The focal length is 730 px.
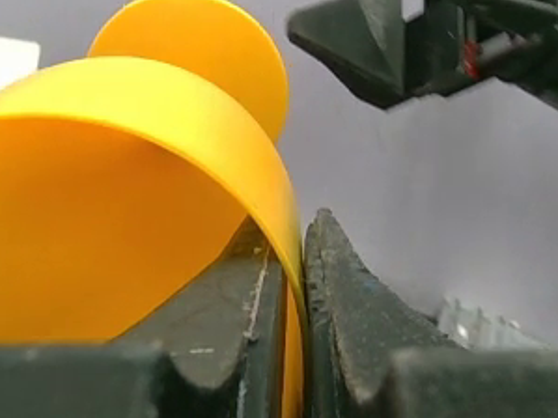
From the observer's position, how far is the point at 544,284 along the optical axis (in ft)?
2.82

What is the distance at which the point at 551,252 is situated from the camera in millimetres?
836

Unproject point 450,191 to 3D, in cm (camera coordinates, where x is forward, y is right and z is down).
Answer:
(84.0, 19.9, -2.1)

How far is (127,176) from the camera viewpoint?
166 millimetres

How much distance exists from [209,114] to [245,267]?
32 millimetres

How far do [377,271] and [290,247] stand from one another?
81.9cm

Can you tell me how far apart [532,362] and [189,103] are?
0.331 feet

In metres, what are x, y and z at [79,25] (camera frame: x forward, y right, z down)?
(0.904, -0.249, -0.230)

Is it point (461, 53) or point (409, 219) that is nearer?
point (461, 53)

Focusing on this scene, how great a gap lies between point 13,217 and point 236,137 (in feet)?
0.19

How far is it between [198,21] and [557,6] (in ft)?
0.52

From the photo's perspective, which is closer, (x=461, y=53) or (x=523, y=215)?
(x=461, y=53)

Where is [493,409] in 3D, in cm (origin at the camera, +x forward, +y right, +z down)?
(3.2, 0.9, 0.9)

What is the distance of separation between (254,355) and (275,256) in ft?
0.12

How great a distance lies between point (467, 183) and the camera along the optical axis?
82.8 cm

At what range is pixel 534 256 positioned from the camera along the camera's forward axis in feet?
2.77

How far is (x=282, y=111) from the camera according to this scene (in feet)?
0.85

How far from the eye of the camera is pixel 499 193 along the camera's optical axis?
2.693ft

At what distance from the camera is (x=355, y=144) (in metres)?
0.85

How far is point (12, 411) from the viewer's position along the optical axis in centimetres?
3.3
